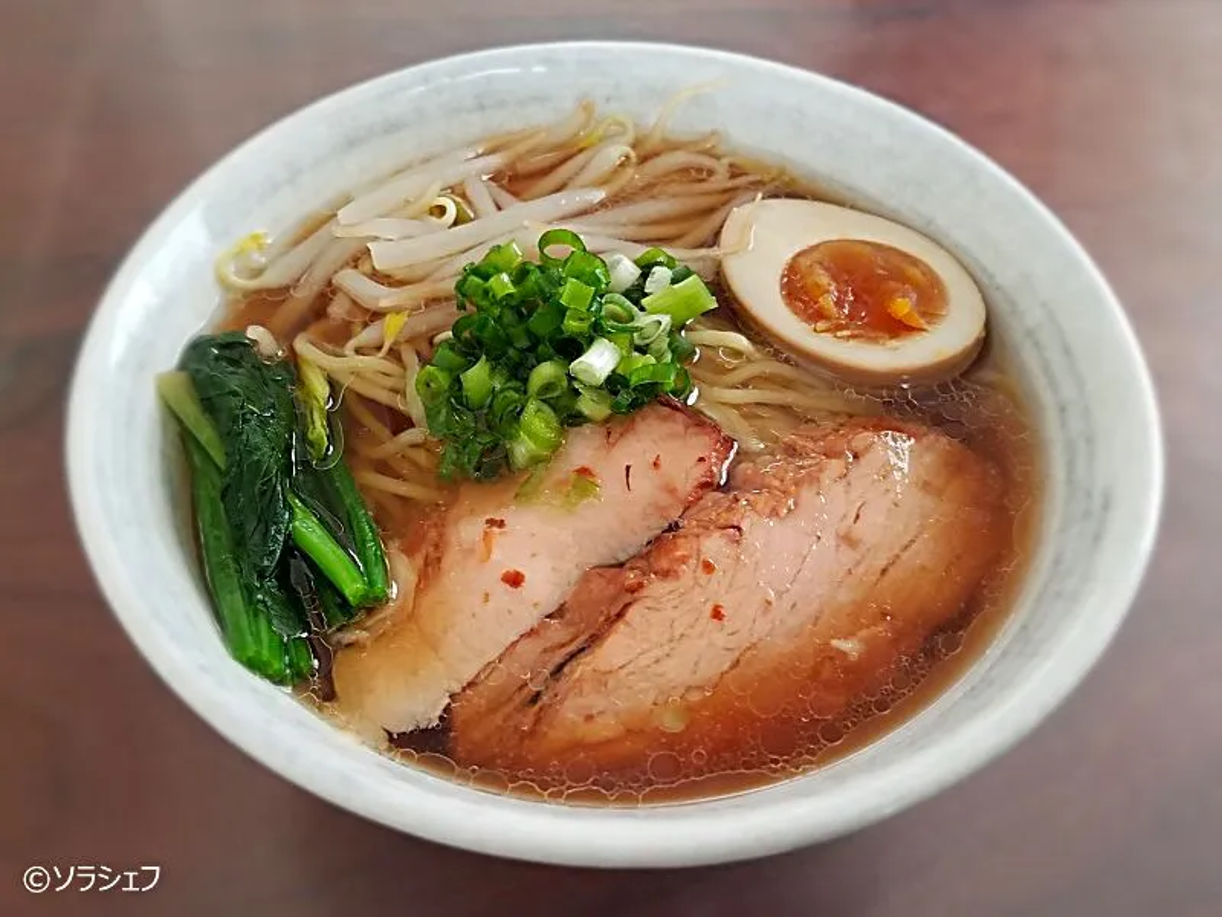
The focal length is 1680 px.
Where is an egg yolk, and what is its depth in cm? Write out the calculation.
Location: (862, 291)
Endpoints: (781, 278), (946, 301)
Size in the image = √((946 − 781)² + (301 − 278)²) = 167 px
True size ≈ 3.3 cm
Depth = focal length × true size / size in the image = 1680 × 3.3 / 167 = 33.2 cm
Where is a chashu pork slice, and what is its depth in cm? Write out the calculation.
Location: (749, 609)
Endpoints: (460, 760), (996, 476)
Size in the image = √((996 − 460)² + (760 − 476)²) = 607 px
True size ≈ 10.7 cm
Depth = focal length × true size / size in the image = 1680 × 10.7 / 607 = 29.6 cm
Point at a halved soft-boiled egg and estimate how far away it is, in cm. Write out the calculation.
Location: (853, 291)
Endpoints: (721, 236), (981, 343)
Size in the image = √((981 − 721)² + (343 − 236)²) = 281 px
True size ≈ 5.6 cm
Depth = focal length × true size / size in the image = 1680 × 5.6 / 281 = 33.5 cm
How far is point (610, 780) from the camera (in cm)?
28.8
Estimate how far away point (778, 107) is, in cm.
36.6
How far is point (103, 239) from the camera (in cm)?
37.8
